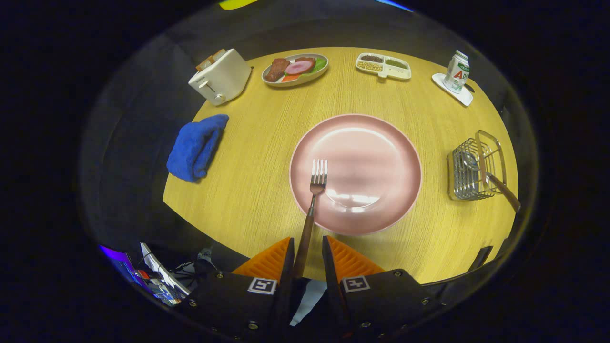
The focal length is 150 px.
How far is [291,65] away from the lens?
1.118 feet

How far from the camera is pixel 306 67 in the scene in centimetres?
31.8

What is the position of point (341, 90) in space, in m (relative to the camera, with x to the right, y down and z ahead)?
(0.074, -0.221, 0.297)

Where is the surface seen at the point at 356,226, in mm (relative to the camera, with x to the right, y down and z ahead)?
(65, 83, 194)

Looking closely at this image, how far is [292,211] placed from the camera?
0.768 ft

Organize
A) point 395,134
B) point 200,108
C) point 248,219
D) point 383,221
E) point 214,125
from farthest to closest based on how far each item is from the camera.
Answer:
point 200,108 → point 214,125 → point 248,219 → point 395,134 → point 383,221

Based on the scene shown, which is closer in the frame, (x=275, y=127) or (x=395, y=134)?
(x=395, y=134)

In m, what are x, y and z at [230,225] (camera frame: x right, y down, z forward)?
(-0.150, 0.112, 0.251)

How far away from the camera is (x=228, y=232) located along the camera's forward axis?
0.807ft

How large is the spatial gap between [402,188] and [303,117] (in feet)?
0.775

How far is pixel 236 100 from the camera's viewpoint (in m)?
0.371

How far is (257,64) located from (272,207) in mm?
659

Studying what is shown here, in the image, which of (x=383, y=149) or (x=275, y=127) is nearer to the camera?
(x=383, y=149)

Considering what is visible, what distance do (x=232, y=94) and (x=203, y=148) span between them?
206mm

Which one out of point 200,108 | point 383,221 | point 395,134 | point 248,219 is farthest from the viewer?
point 200,108

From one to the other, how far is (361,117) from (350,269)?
9.72 inches

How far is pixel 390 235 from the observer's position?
0.184m

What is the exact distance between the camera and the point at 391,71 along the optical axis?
0.895ft

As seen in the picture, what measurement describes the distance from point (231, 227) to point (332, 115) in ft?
1.040

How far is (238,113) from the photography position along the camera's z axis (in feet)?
1.138

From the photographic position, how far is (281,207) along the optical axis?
24.1 centimetres

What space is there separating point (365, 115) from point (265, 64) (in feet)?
1.693

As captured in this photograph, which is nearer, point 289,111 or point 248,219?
point 248,219
